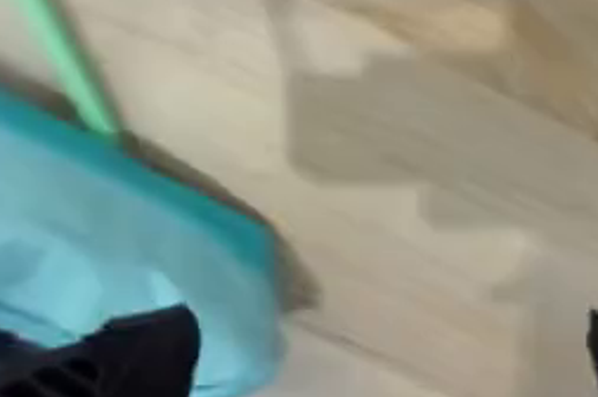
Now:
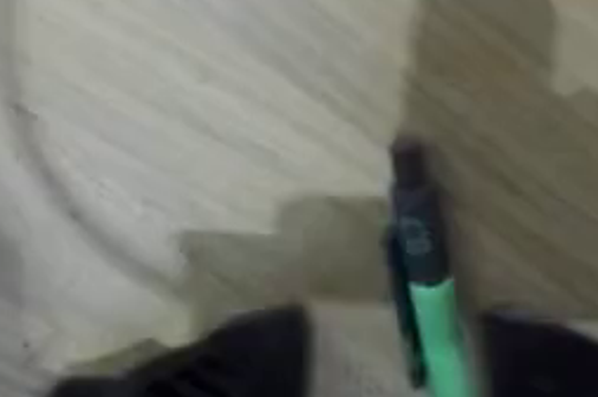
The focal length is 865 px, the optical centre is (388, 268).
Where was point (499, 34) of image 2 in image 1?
out of view
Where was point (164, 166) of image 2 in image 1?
out of view
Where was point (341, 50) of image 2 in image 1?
out of view
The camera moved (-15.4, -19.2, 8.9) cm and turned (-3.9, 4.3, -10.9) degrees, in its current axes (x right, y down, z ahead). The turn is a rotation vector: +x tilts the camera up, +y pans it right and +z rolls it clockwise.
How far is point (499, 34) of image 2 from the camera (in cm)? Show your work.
In image 1: out of view, so can't triangulate
Estimated depth: about 17.4 cm
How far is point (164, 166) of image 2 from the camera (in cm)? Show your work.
In image 1: out of view, so can't triangulate
Estimated depth: about 19.5 cm
